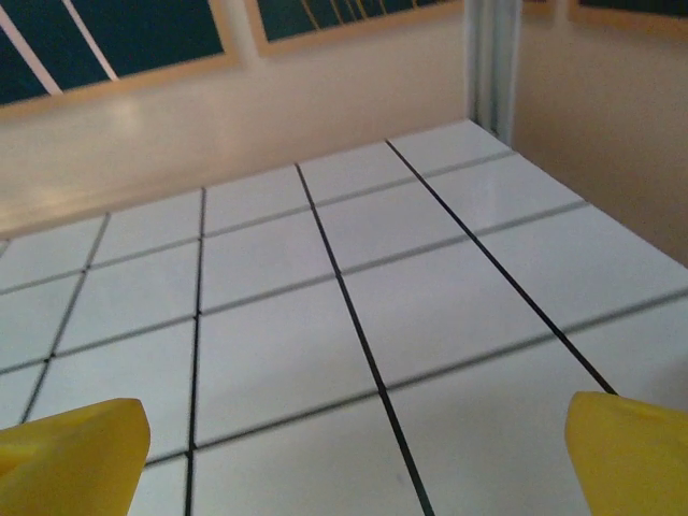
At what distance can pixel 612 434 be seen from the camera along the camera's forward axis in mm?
77

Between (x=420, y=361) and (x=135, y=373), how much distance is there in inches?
6.65

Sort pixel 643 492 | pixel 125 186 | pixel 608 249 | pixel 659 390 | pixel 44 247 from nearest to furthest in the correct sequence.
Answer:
1. pixel 643 492
2. pixel 659 390
3. pixel 608 249
4. pixel 44 247
5. pixel 125 186

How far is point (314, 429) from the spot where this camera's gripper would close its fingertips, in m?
0.124

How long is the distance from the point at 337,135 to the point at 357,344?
11.78 inches

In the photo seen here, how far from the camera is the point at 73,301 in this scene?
0.323m

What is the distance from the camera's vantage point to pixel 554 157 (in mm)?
407

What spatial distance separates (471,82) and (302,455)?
43.6 centimetres

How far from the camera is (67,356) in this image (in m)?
0.276

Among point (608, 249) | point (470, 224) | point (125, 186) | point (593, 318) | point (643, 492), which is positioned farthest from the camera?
point (125, 186)

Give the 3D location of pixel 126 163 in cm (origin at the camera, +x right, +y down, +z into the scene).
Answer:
(-22.7, -10.3, 44.1)

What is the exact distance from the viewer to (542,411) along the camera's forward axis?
194mm

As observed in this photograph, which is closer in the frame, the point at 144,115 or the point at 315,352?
the point at 315,352

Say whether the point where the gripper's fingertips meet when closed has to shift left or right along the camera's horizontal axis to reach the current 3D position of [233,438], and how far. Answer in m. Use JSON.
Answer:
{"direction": "left", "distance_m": 0.057}

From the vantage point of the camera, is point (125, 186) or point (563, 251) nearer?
point (563, 251)

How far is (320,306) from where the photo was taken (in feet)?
0.897

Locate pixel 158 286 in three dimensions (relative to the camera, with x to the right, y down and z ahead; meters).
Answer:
(-0.140, 0.018, 0.319)

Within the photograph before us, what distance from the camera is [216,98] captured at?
16.93 inches

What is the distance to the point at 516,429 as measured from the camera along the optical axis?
0.621 ft

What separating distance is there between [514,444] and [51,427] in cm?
17.5

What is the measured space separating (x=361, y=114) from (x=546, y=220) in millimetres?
248

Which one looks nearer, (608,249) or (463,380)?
(463,380)

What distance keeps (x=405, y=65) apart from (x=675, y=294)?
34.1cm

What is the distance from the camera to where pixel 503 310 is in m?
0.245

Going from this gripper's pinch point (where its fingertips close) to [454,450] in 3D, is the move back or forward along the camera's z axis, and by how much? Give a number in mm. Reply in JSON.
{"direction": "forward", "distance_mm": 94}

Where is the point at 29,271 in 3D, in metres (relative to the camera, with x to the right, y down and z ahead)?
(-0.275, 0.008, 0.368)

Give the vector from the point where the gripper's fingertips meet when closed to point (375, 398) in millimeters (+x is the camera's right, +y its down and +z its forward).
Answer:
(14, 34, 121)
